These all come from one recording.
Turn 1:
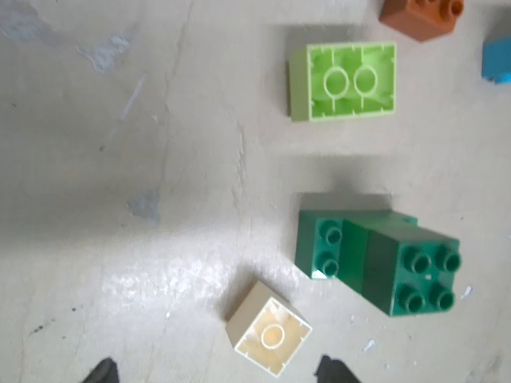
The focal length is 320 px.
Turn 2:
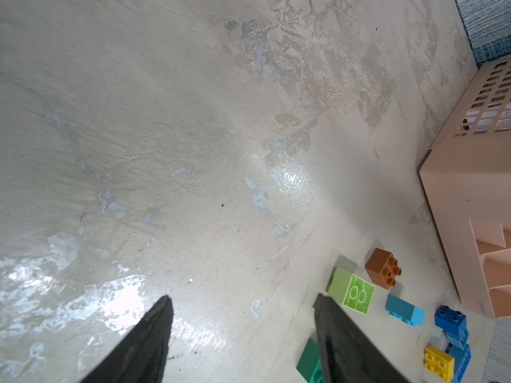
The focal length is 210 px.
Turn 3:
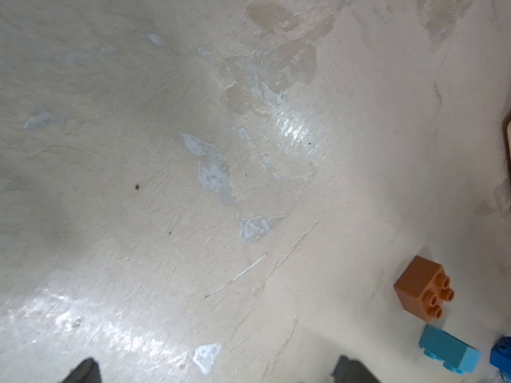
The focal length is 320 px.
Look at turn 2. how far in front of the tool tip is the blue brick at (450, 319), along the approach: Around 15.6 centimetres forward.
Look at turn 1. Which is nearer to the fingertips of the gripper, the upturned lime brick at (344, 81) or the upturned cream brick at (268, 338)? Should be the upturned cream brick.
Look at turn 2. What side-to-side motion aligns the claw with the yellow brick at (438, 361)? About 30.1 centimetres right.
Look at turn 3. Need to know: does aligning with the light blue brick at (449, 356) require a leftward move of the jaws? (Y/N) N.
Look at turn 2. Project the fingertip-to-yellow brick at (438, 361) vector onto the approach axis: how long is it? The yellow brick at (438, 361): 12.3 centimetres.
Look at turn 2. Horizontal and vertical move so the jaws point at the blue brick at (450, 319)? Move 33.0 centimetres right and 25.2 centimetres down to align with the blue brick at (450, 319).
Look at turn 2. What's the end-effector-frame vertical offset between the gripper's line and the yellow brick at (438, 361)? Looks like 29.9 centimetres down.
